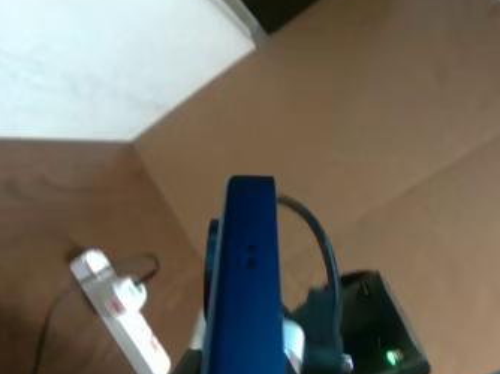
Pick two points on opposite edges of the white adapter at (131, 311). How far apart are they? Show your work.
Actual size ≈ 6.0 cm
Edge pixels: (108, 327), (145, 303)
Size in pixels = √((145 - 108)² + (327 - 303)²) = 44 px
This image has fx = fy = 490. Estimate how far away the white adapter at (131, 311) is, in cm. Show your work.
Depth = focal length × actual size / size in pixels = 490 × 6.0 / 44 = 66.8 cm
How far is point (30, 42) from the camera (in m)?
0.535
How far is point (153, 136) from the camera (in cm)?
110.8
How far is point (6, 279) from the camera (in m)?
0.575
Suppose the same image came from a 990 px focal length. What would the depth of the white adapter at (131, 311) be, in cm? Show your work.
Depth = focal length × actual size / size in pixels = 990 × 6.0 / 44 = 135.0 cm
